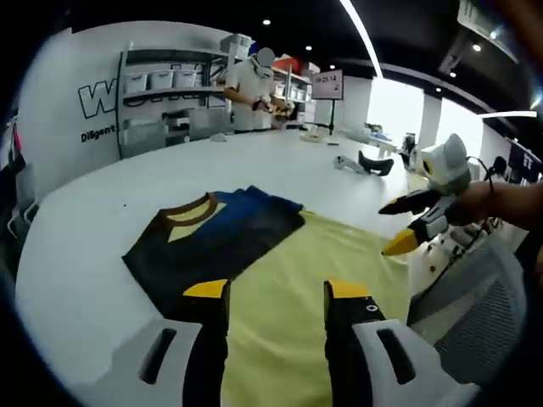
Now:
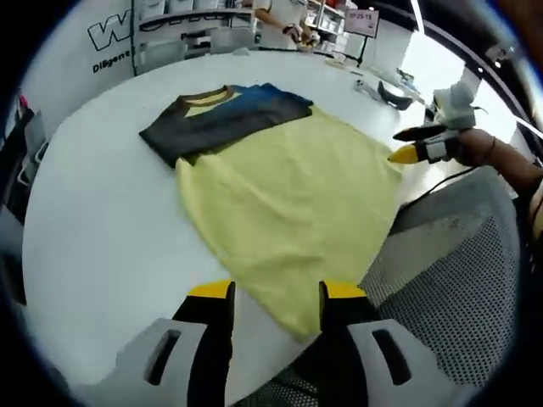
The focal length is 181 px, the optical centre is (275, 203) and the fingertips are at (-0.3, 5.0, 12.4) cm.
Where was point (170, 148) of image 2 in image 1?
[159, 293]
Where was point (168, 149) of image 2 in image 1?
[157, 294]
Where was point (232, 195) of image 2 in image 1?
[241, 351]
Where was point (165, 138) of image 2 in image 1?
[152, 276]
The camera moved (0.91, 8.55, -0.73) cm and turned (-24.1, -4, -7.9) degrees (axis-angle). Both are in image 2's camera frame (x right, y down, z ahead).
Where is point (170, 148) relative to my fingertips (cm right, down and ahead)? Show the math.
Match in image 1: (159, 293)
Lens distortion: too large to triangulate
Depth ≈ 20.8 cm
Right of the camera ≈ -14.3 cm
Down from the camera ≈ -7.4 cm
From the fingertips = (right, down, depth) − fingertips = (-14.3, -7.4, 20.8) − (-0.3, 5.0, 12.4) = (-14.0, -12.4, 8.4) cm
Would the fingertips close on that exact spot? no
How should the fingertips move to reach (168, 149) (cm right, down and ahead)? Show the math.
Match in image 1: (157, 294)
Lens distortion: too large to triangulate
Depth ≈ 20.7 cm
Right of the camera ≈ -14.7 cm
Down from the camera ≈ -7.3 cm
From the fingertips = (right, down, depth) − fingertips = (-14.7, -7.3, 20.7) − (-0.3, 5.0, 12.4) = (-14.4, -12.3, 8.3) cm
Would the fingertips close on that exact spot? no
